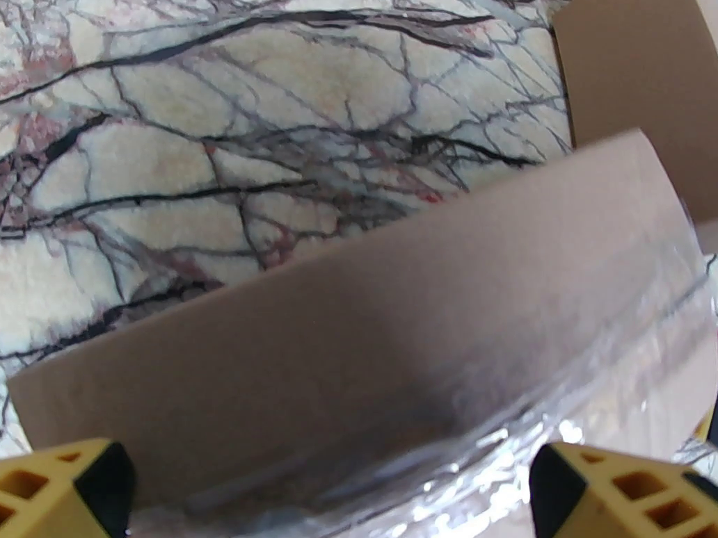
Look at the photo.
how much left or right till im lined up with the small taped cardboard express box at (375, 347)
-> right: 0.018 m
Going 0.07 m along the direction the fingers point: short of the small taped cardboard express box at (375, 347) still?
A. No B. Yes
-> A
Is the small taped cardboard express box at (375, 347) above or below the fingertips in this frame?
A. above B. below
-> A
